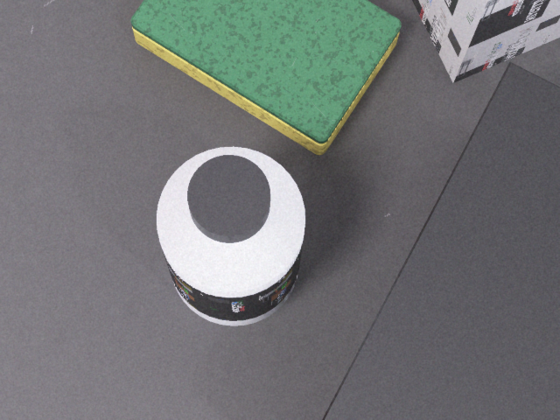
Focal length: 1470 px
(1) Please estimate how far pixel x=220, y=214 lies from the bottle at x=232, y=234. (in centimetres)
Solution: 0.8 cm.
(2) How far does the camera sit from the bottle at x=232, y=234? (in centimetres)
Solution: 52.3 cm.
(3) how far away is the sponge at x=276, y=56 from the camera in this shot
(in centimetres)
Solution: 64.5 cm.
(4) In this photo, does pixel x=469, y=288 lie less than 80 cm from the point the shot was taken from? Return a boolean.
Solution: True
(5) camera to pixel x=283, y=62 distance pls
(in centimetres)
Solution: 64.5 cm.
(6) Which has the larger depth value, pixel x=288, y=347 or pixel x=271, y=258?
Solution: Pixel x=288, y=347.
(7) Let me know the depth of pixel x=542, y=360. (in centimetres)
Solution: 54.5 cm.
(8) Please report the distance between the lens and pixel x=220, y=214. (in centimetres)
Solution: 52.5 cm.
